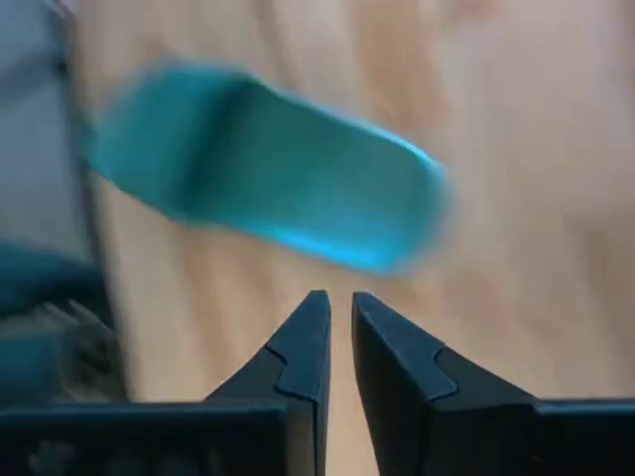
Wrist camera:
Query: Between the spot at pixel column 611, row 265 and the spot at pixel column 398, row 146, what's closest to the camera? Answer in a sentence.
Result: The spot at pixel column 611, row 265 is nearer.
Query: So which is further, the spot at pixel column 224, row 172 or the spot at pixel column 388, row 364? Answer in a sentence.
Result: My answer is the spot at pixel column 224, row 172.
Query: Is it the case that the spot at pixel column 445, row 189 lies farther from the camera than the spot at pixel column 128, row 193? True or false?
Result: false
